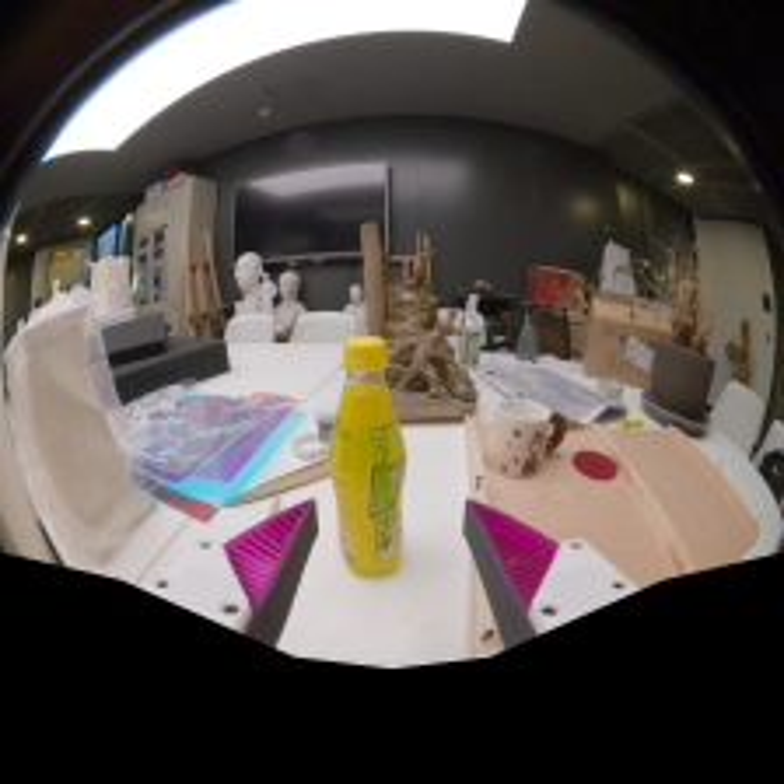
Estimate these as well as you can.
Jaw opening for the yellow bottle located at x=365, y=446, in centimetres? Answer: 5.5cm
